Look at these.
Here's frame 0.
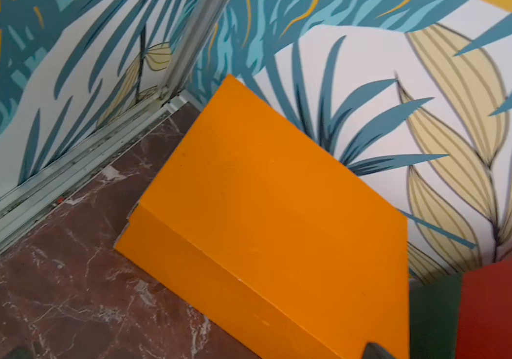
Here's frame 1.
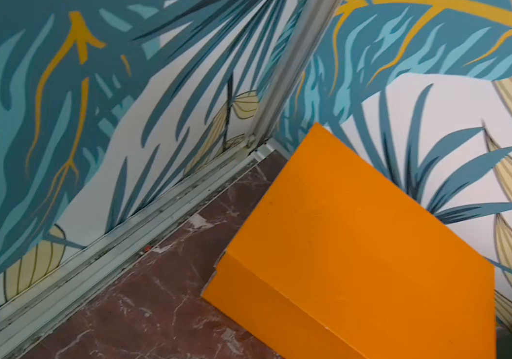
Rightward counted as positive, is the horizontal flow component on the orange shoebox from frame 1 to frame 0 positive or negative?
negative

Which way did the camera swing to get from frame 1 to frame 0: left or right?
right

